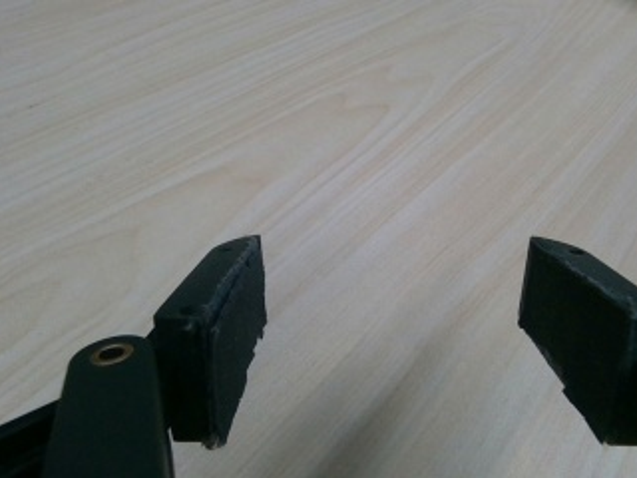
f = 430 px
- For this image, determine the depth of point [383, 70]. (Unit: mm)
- 242 mm
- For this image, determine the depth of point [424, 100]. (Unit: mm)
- 228 mm
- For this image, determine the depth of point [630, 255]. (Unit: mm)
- 173 mm
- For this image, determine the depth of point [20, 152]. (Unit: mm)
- 193 mm
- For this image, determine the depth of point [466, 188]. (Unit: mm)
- 192 mm
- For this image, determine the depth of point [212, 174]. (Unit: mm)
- 191 mm
